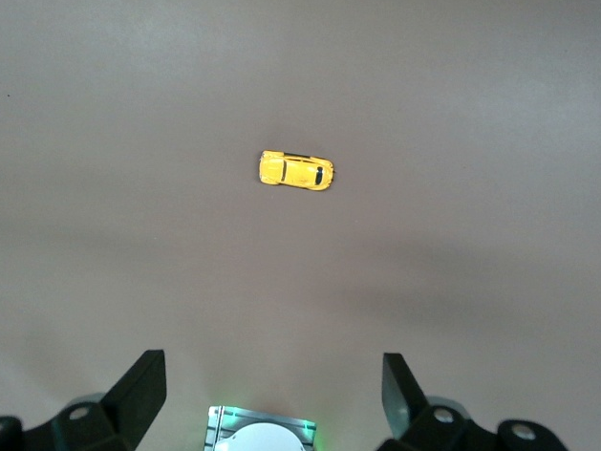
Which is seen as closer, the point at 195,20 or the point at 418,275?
the point at 195,20

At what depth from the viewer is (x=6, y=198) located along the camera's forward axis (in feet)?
1.871

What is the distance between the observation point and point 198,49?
0.507 meters

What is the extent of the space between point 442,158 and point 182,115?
0.383 m

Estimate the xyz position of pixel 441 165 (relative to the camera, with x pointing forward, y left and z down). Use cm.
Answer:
(54.1, -20.8, -8.8)

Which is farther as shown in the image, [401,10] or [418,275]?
[418,275]

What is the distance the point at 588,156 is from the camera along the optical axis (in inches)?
20.96

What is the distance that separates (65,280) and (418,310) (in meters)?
0.582

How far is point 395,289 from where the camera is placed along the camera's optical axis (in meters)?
0.595

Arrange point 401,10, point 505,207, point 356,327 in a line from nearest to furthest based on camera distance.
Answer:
1. point 401,10
2. point 505,207
3. point 356,327

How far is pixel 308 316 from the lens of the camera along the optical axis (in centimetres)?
61.2

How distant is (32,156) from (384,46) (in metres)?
0.538

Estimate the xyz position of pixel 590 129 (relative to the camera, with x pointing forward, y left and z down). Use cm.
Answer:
(52.3, -41.4, -13.7)

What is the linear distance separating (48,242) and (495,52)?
72.5 centimetres

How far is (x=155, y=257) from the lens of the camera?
1.940 feet

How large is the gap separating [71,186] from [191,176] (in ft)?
0.620

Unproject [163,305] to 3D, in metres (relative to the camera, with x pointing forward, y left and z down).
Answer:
(0.614, 0.227, 0.133)

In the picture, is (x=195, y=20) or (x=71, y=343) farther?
(x=71, y=343)

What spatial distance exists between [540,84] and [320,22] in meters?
0.316

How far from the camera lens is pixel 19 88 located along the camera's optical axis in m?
0.527

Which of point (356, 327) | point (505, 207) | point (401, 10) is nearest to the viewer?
point (401, 10)

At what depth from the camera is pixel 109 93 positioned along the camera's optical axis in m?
0.526

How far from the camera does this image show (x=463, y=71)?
0.506 meters
